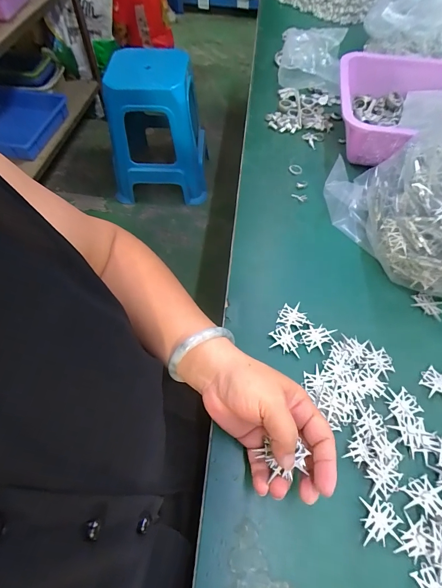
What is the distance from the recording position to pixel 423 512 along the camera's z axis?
273 millimetres

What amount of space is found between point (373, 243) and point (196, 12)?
252.5 cm

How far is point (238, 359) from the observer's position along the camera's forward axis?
27.0 centimetres

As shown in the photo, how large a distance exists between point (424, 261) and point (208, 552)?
13.91 inches

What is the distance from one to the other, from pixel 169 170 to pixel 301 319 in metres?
1.14

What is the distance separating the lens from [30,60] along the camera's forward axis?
140.7 cm

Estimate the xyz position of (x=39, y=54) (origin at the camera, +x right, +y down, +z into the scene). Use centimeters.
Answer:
(-78.2, -102.9, 139.0)

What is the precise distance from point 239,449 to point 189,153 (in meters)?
1.23

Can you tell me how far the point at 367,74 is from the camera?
0.54 meters

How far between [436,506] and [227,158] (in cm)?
141.5

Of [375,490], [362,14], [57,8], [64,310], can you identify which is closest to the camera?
[64,310]

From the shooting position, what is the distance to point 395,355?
1.167 feet

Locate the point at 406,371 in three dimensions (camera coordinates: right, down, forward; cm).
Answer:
(19.9, 8.3, 34.6)

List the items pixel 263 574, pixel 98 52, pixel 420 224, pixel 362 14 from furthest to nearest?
pixel 98 52, pixel 362 14, pixel 420 224, pixel 263 574

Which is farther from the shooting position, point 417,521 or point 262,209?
point 262,209

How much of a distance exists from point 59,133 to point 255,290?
4.711 ft

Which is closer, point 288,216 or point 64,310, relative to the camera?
point 64,310

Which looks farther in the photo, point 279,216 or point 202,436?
point 279,216

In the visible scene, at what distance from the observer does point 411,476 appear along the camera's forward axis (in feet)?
0.95

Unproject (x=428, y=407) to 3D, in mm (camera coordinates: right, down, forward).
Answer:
(208, 114, 324)

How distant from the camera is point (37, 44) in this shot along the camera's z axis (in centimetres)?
137.2

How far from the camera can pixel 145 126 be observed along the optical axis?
1.56m

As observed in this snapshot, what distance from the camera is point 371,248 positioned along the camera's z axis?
1.415 feet
